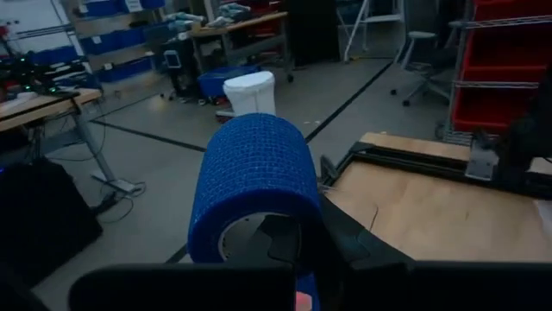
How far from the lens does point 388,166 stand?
76.9cm

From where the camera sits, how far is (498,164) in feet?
2.028

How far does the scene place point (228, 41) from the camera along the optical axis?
132.97 inches

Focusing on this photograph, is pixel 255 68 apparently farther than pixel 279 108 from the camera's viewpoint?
No

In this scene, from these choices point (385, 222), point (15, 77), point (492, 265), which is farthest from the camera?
point (15, 77)

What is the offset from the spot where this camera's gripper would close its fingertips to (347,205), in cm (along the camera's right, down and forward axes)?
(15.6, 9.4, 55.9)

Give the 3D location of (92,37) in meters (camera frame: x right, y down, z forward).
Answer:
(-3.290, -2.136, 4.910)

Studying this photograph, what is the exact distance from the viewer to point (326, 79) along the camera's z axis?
13.913 feet

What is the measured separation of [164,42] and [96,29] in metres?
2.148

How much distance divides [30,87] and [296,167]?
293.1 centimetres

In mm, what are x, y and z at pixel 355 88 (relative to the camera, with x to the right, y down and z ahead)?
(1045, -930, 3741)

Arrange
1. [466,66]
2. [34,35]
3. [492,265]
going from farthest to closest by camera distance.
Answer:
1. [34,35]
2. [466,66]
3. [492,265]

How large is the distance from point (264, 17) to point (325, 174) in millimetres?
3588

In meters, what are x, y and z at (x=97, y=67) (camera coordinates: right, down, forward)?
(-3.324, -1.655, 5.086)

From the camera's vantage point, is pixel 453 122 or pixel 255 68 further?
pixel 255 68

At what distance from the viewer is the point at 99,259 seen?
69.08 inches

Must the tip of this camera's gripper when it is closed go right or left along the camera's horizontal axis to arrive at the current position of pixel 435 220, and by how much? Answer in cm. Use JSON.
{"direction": "right", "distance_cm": 32.4}

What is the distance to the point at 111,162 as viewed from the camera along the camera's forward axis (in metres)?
2.939

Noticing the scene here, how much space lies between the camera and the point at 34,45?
4544mm

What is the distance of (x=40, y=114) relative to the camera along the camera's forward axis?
179.8cm

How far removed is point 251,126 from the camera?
0.110m

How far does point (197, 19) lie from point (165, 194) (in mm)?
2597

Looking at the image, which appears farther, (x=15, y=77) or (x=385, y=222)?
(x=15, y=77)

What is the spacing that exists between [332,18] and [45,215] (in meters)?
4.707

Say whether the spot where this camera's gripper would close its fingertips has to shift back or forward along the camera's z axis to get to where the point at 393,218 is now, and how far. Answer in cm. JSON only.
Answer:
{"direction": "forward", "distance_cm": 50.0}

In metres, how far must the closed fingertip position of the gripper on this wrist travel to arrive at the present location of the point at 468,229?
0.590

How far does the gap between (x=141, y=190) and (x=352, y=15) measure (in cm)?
456.4
